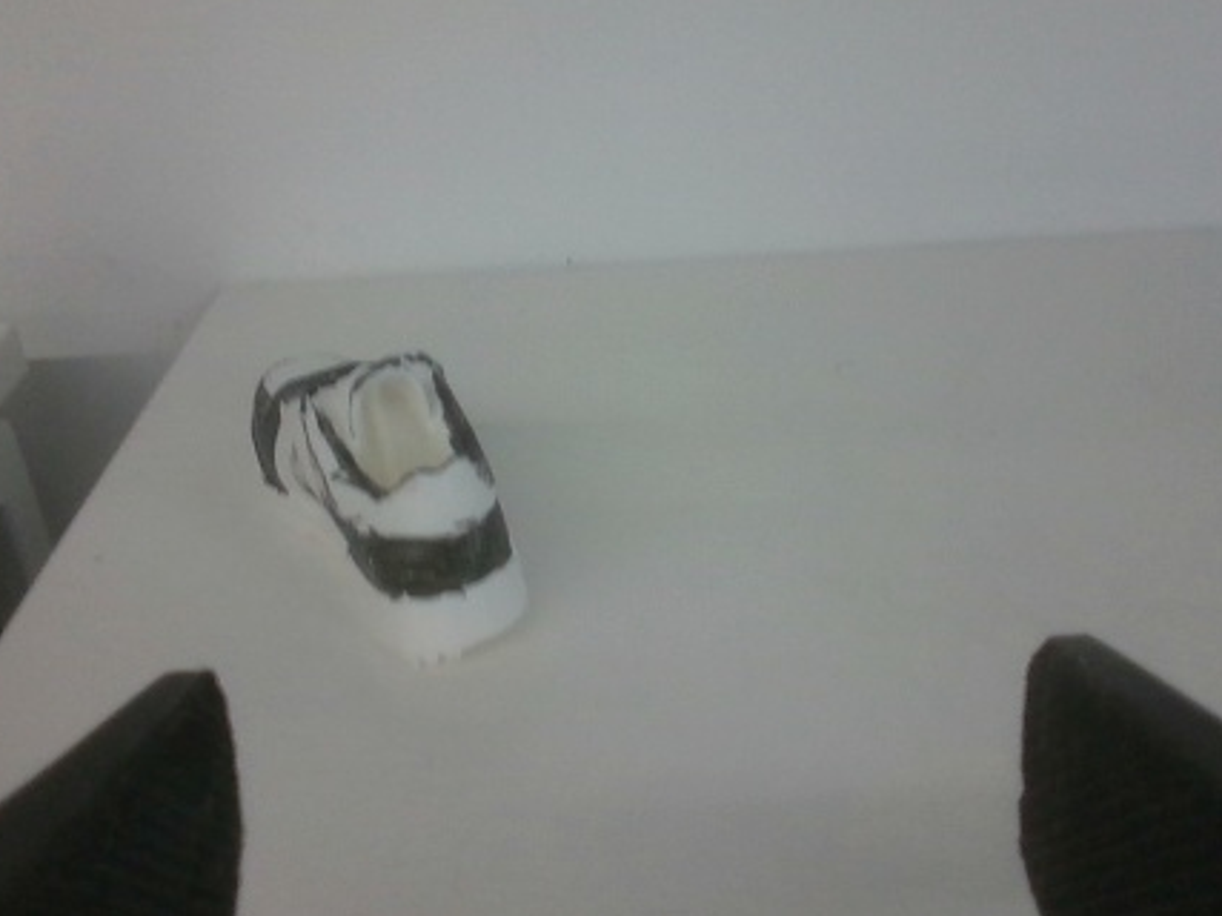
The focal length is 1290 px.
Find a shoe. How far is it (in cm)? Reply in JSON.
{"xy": [364, 439], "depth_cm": 38.4}
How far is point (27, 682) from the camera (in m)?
0.40
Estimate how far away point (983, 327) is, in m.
0.58
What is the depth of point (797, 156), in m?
0.62
